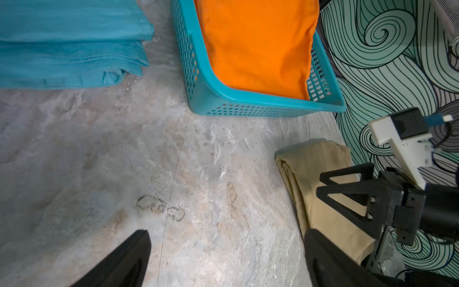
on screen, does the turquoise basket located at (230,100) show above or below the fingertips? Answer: above
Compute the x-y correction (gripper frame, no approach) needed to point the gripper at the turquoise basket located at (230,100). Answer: right 0.3 centimeters, up 5.3 centimeters
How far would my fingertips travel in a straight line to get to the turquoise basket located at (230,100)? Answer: ~11.0 centimeters
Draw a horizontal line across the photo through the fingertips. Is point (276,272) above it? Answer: no
